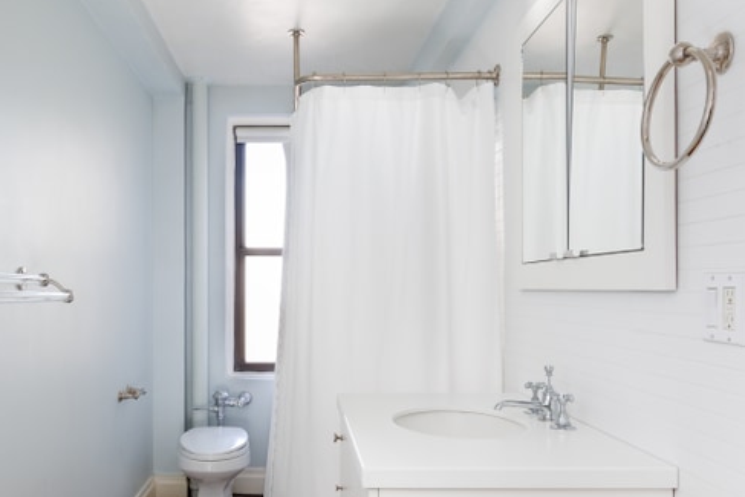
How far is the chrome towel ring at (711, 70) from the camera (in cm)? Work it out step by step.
Edge pixels: (722, 31), (674, 172)
Physical span ≈ 22.8 cm
Span in the image = √((722 - 674)² + (172 - 31)²) = 149 px
Focal length ≈ 740 px
Depth = focal length · physical span / span in the image = 740 · 22.8 / 149 = 113.2 cm
